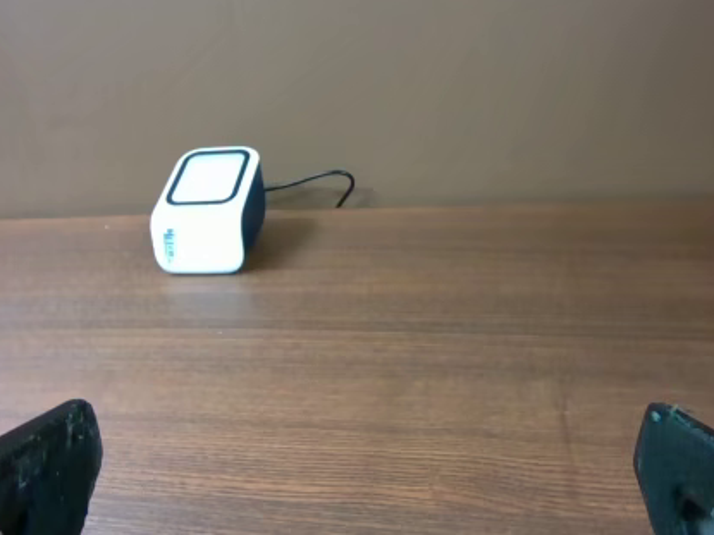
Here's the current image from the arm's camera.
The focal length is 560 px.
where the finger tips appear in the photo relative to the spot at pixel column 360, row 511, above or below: above
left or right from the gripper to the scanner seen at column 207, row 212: left
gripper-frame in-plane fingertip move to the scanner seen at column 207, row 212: 15.0 centimeters left, 13.1 centimeters down
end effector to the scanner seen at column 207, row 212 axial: 39.5 centimeters
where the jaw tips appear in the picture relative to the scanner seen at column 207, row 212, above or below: below
